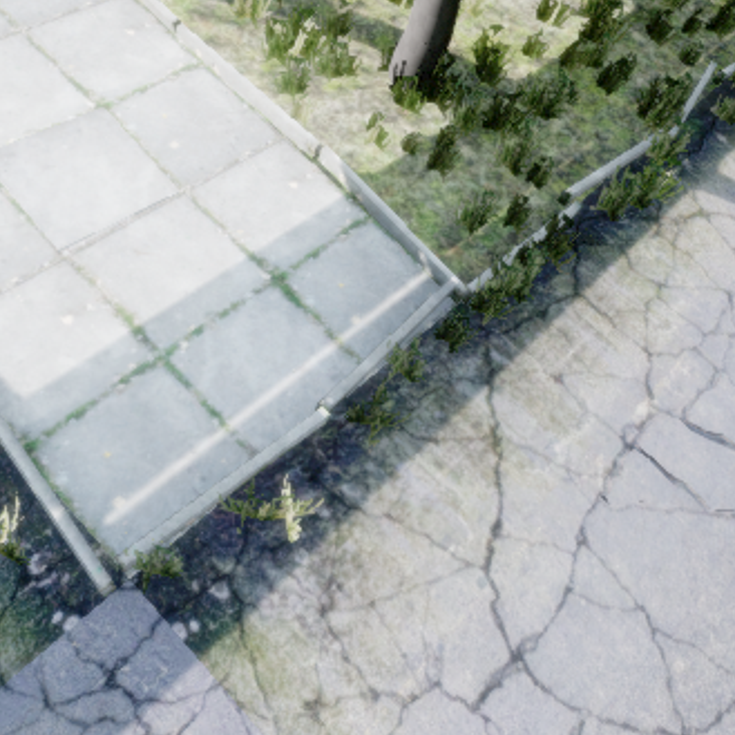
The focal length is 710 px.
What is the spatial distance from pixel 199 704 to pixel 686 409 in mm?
3965

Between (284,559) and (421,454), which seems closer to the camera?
(284,559)

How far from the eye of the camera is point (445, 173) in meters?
5.90

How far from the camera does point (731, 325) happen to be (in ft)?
19.5

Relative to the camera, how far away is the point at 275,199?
549 cm

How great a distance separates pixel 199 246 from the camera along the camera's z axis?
202 inches

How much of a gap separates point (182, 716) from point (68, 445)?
1658 millimetres

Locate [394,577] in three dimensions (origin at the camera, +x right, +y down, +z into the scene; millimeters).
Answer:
(168, 1266, 4333)

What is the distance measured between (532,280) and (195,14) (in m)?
3.80

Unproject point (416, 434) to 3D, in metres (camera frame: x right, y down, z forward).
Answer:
(0.34, 0.45, 4.81)

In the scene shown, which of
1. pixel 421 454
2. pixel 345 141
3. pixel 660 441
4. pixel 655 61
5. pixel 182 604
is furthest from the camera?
pixel 655 61

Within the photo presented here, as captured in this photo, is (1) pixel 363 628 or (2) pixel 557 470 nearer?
(1) pixel 363 628

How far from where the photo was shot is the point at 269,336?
16.1 feet

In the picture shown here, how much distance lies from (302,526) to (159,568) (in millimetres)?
857

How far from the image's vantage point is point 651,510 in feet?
16.2

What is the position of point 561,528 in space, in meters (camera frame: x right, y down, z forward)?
(1.29, 1.06, 4.72)

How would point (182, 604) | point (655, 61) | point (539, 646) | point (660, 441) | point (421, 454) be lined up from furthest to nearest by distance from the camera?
1. point (655, 61)
2. point (660, 441)
3. point (421, 454)
4. point (539, 646)
5. point (182, 604)

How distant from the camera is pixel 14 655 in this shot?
3.72 meters

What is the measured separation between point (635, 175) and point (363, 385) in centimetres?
317

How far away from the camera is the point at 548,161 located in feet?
20.9

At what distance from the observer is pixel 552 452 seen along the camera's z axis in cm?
498

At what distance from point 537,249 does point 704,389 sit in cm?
171

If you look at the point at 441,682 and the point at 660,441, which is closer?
the point at 441,682
